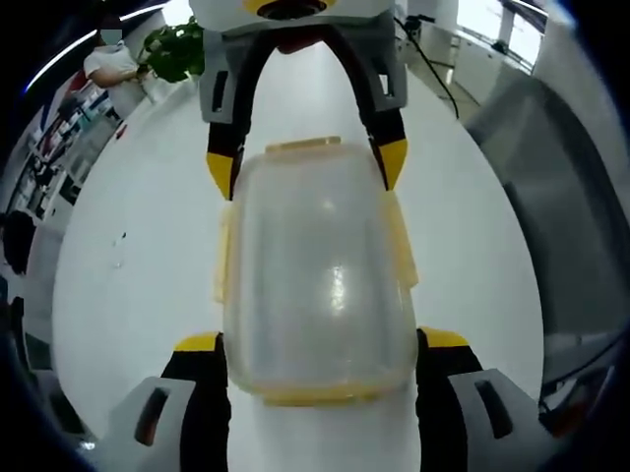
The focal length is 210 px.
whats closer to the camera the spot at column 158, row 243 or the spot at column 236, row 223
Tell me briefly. It looks like the spot at column 236, row 223 is nearer.
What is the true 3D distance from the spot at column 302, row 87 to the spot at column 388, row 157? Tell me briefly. approx 33.2 centimetres
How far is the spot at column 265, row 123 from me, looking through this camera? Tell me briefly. Around 29.0 centimetres.
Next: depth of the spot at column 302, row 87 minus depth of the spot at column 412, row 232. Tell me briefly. The spot at column 302, row 87 is 14.5 centimetres farther back.
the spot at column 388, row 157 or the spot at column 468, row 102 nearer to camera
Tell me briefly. The spot at column 388, row 157.
